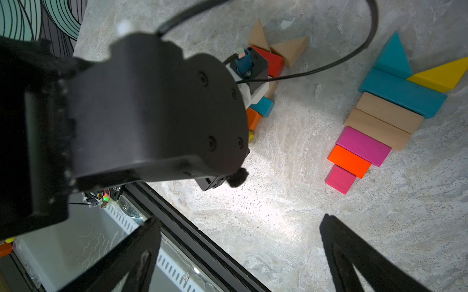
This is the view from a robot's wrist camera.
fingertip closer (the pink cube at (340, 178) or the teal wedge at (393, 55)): pink cube
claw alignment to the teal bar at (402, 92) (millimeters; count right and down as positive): (217, -48)
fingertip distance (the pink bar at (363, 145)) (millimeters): 230
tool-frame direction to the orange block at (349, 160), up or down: down
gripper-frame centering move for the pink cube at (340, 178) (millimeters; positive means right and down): (149, 62)
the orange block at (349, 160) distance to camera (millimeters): 240
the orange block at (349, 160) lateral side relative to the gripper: right
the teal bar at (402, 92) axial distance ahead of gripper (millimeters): 165
